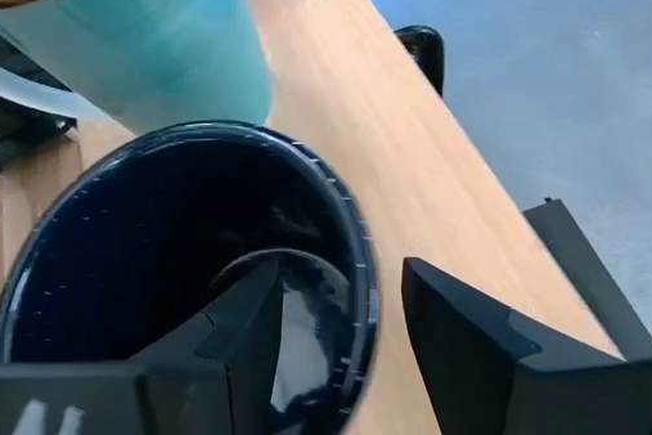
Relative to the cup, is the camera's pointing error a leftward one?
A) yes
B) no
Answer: B)
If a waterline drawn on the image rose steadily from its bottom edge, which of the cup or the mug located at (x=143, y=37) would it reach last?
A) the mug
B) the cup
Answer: A)
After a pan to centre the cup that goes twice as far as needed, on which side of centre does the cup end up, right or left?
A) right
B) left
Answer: A)
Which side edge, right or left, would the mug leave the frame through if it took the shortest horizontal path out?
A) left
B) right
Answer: A)
